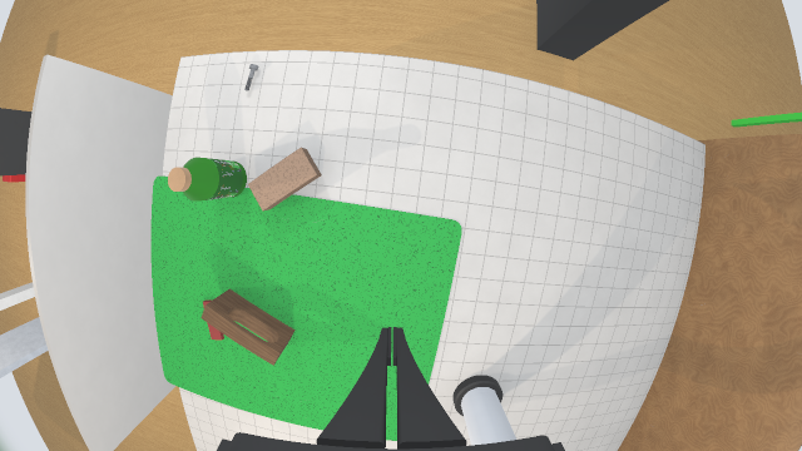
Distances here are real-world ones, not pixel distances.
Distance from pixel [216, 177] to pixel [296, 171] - 4.5 inches
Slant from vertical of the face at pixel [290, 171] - 90 deg
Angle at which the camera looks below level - 82 deg
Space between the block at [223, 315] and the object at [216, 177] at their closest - 6.1 inches
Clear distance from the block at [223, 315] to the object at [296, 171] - 6.3 inches
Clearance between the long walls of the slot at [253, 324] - 1.6 inches
